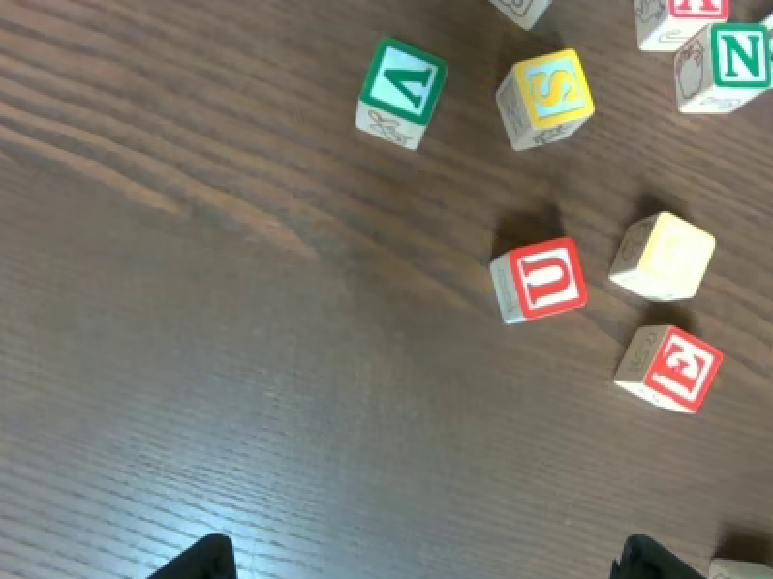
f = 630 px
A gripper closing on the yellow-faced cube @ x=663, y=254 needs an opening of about 0.039 meters.
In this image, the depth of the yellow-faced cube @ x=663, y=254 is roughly 0.275 meters.
